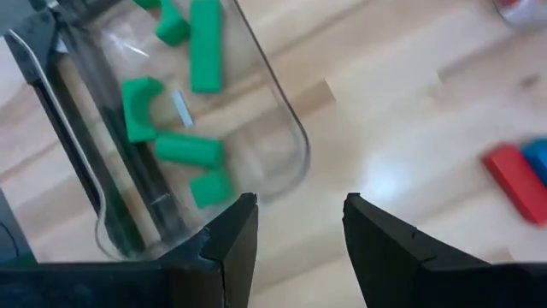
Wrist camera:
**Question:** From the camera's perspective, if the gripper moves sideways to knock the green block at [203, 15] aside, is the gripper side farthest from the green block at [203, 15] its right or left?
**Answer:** right

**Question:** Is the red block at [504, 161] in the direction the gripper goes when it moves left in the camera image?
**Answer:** no

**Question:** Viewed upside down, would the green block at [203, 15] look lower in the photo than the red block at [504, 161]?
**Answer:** yes

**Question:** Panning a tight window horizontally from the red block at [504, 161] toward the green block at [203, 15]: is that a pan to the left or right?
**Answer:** left

